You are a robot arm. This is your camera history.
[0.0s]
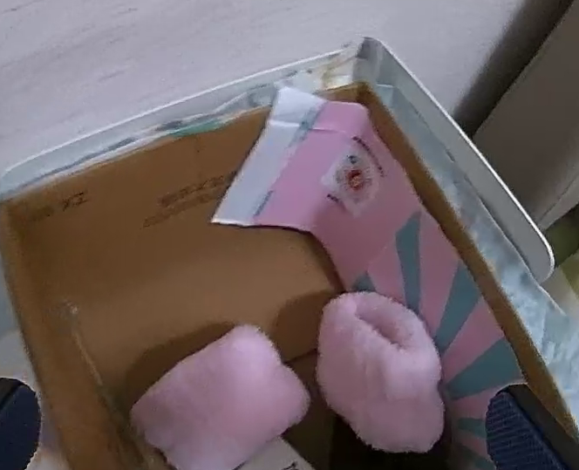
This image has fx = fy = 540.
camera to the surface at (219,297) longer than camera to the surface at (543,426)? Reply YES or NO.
YES
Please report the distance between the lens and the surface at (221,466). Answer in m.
0.244 m or so.
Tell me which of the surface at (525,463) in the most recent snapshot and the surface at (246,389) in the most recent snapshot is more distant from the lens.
The surface at (246,389) in the most recent snapshot is further away.
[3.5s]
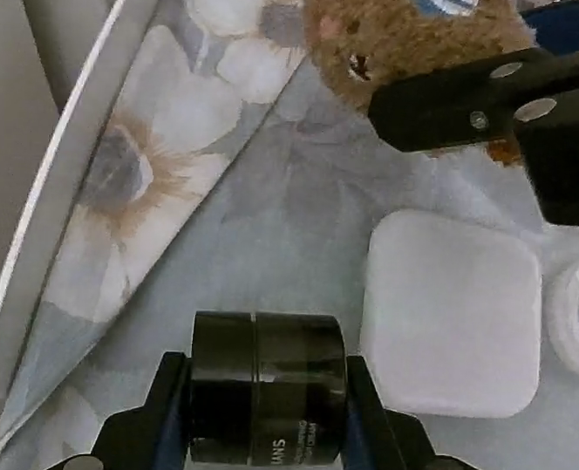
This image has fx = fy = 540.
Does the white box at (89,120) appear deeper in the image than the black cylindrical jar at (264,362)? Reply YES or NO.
YES
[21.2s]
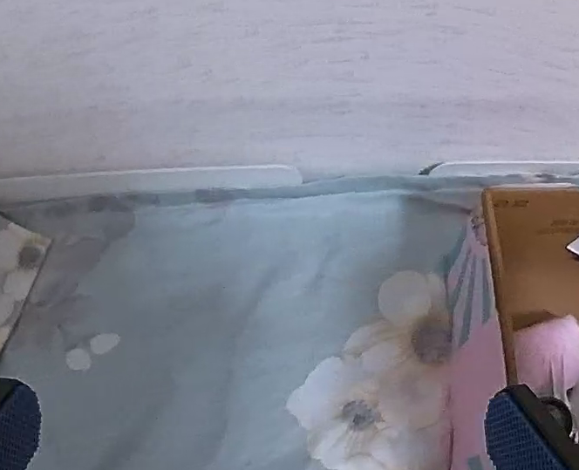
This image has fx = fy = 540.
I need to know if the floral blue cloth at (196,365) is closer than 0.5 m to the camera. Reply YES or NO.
YES
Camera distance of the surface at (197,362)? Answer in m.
The surface at (197,362) sits about 0.366 m away.
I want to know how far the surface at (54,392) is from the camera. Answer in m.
Its depth is about 0.348 m.
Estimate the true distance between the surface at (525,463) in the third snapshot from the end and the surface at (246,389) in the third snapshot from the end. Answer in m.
Approximately 0.173 m.
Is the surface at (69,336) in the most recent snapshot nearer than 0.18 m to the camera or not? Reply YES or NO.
NO
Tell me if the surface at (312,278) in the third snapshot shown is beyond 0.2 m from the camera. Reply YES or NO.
YES
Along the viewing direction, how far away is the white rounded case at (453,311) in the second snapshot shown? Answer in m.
Roughly 0.158 m.
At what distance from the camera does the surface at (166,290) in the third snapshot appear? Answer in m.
That's 0.392 m.
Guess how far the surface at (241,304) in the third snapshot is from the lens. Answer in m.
Its depth is about 0.391 m.
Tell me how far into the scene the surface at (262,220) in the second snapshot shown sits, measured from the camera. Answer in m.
0.177 m or so.
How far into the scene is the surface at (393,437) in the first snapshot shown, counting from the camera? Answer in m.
0.248 m from the camera.
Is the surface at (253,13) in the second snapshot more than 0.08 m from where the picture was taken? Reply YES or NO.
YES
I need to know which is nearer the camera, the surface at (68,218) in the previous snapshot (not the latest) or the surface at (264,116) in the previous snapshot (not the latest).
The surface at (68,218) in the previous snapshot (not the latest).
